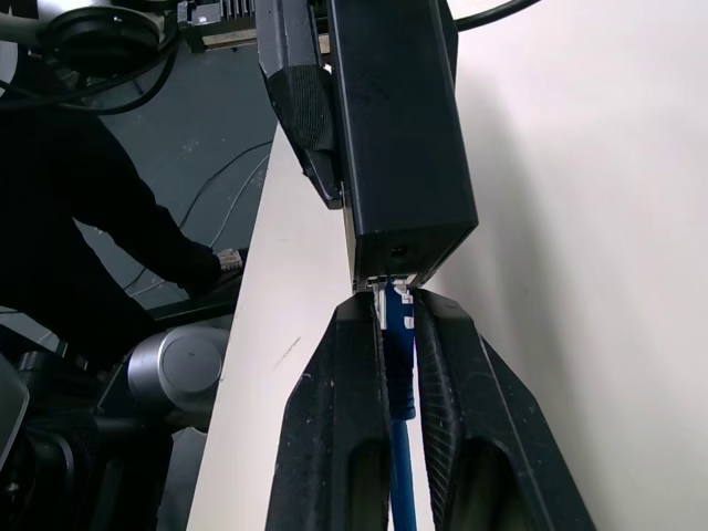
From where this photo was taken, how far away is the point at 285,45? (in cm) roughly 9.1 centimetres
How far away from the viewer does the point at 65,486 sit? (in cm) roughly 28.6 centimetres
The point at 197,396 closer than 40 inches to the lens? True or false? true
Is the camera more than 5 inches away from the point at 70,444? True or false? true
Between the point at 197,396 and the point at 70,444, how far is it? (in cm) roughly 10.2 centimetres
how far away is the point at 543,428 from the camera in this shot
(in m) roughly 0.062 metres
